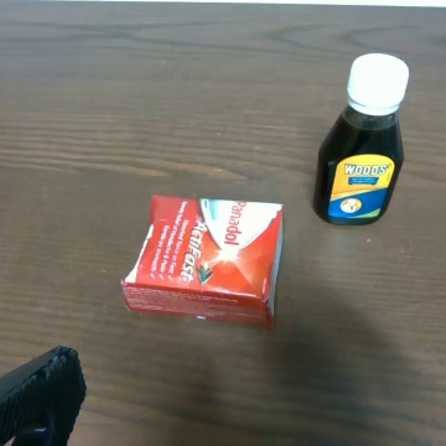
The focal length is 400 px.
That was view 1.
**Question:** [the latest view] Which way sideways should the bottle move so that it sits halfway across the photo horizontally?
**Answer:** left

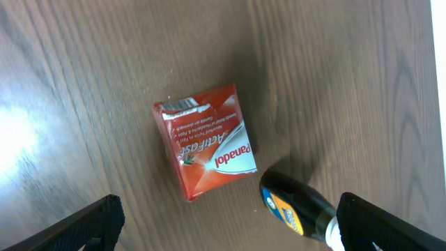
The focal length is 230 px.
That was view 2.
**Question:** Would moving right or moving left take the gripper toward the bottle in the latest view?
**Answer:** right

